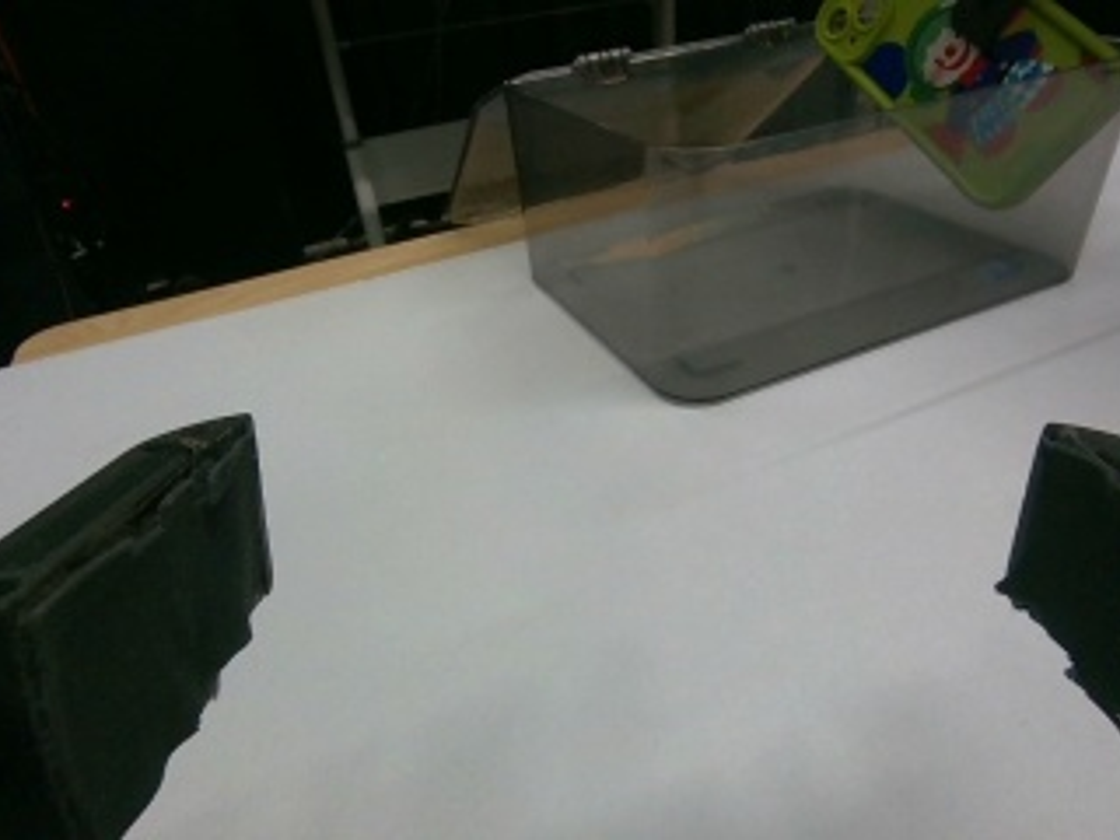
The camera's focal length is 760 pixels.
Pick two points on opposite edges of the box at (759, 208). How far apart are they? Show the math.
True size ≈ 25.6 cm
Edges: (531, 248), (1110, 149)
Size in pixels = √((1110 − 531)² + (248 − 149)²) = 587 px
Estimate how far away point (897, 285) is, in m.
0.30
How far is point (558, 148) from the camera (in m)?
0.32
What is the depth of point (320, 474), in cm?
28.3
